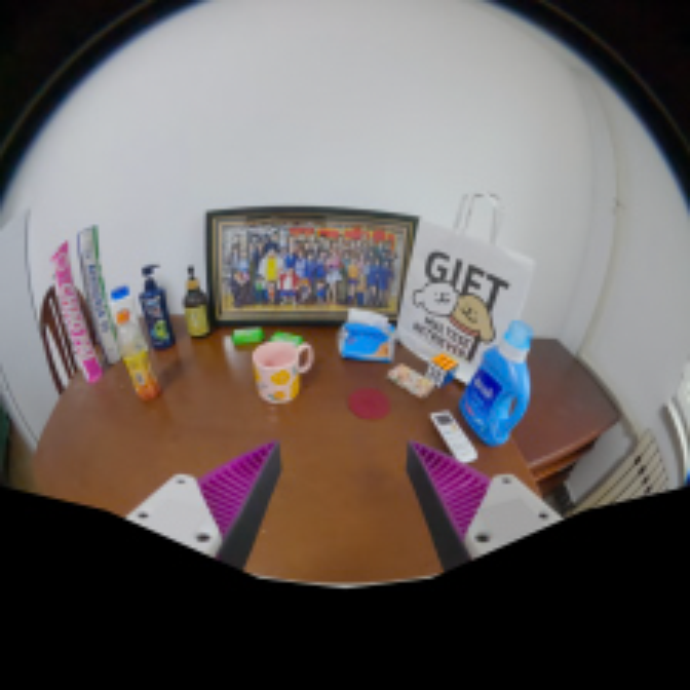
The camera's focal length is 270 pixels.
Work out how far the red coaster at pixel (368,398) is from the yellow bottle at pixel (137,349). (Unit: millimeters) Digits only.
505
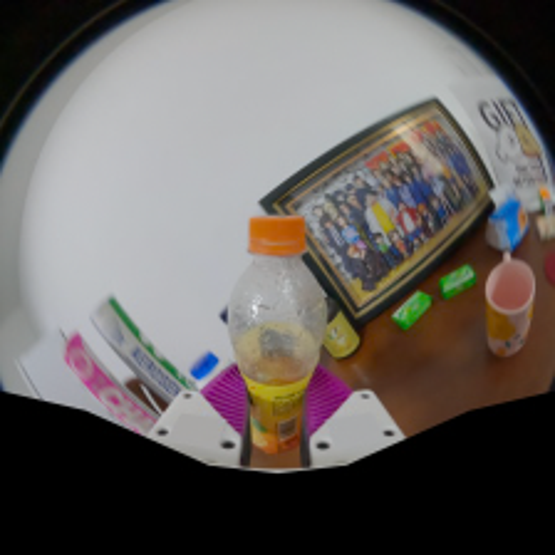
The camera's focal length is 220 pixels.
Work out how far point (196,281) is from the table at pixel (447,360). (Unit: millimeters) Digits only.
577
